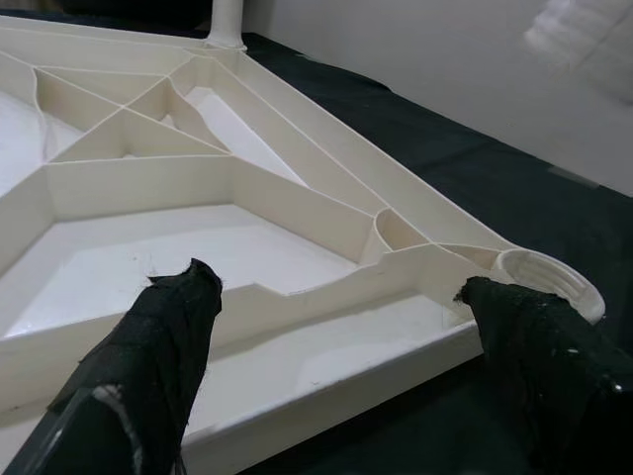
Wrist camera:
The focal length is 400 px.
Prompt: Say which is more distant from the camera: pixel (552, 171) or pixel (150, 344).
Response: pixel (552, 171)

Prompt: Say which is more distant from the camera: pixel (572, 324) or pixel (345, 211).
Response: pixel (345, 211)

Prompt: Say which is more distant from the camera: pixel (539, 382) or pixel (92, 139).
Response: pixel (92, 139)

Prompt: How far does the camera sit from pixel (148, 256)? Report lengths in meters.
Response: 0.194

Prompt: What distance separates pixel (572, 324) from pixel (92, 139)? Report lengths in meters.
Response: 0.242

